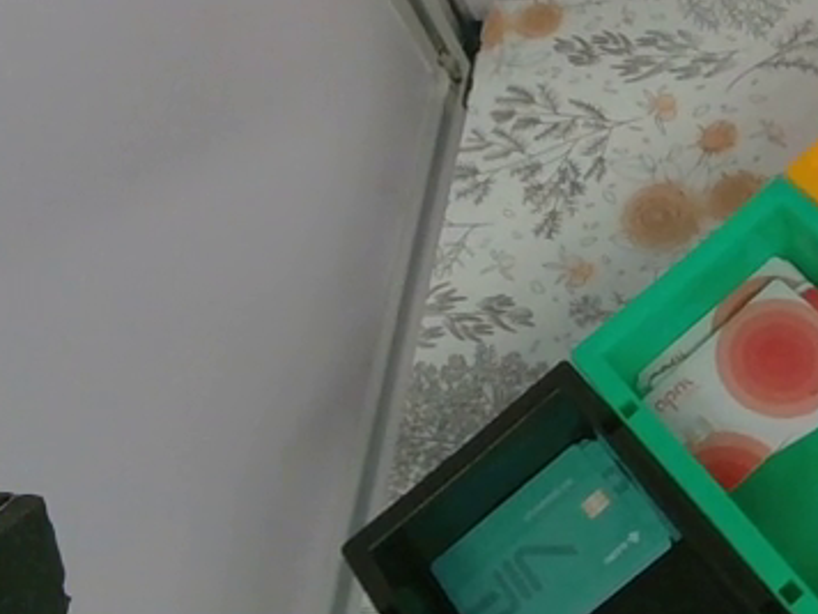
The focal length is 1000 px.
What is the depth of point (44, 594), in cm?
9.2
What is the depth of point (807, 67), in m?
0.54
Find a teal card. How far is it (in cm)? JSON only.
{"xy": [573, 534], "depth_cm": 43.2}
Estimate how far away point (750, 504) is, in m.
0.44
